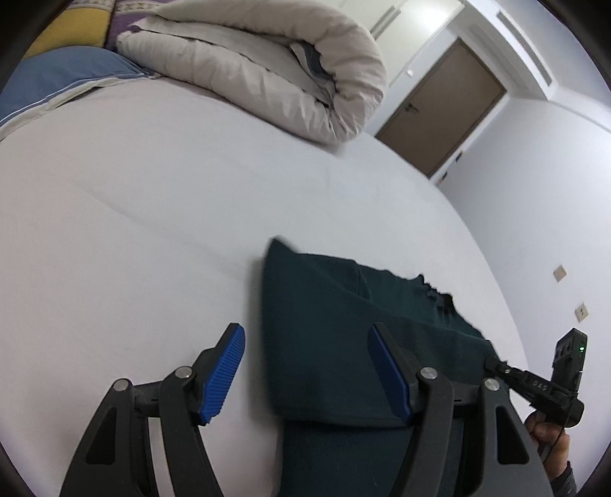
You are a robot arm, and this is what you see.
- How far off is the spot at pixel (207, 379) from the spot at pixel (248, 150) (centimetres)?
- 37.2 cm.
- Say the depth of the spot at pixel (161, 234). [centimetres]
- 18.6 cm.
- What's the depth of the spot at pixel (263, 170) in this frame (centimetres)?
- 33.9 cm.
